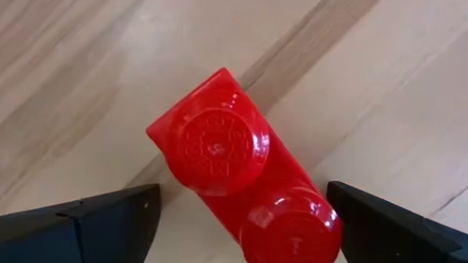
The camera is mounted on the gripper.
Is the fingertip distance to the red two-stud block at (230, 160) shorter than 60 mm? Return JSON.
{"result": true}
